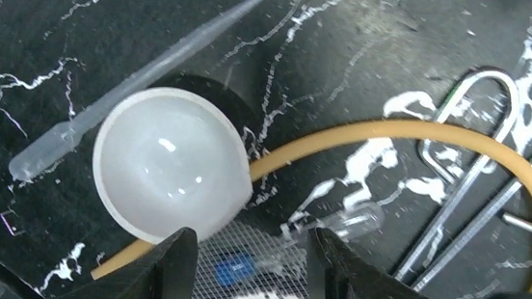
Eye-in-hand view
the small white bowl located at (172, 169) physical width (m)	0.065
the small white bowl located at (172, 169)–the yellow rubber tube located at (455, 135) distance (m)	0.120
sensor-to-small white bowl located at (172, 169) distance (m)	0.181
